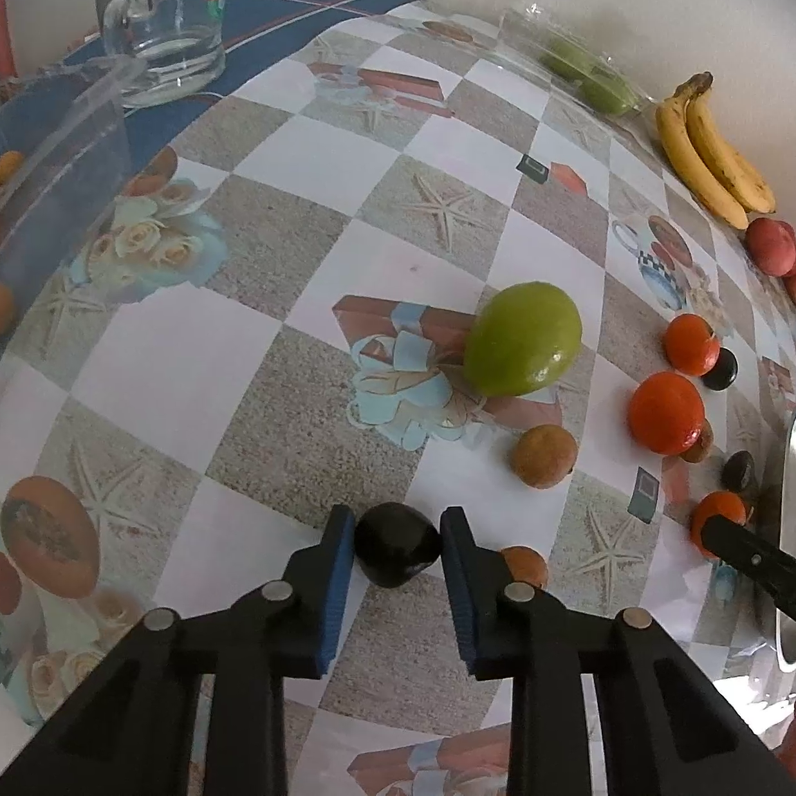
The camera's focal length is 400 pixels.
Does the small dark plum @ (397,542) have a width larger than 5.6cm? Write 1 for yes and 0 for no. 0
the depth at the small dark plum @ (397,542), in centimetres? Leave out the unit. 11.2
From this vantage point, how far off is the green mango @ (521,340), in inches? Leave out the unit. 5.1
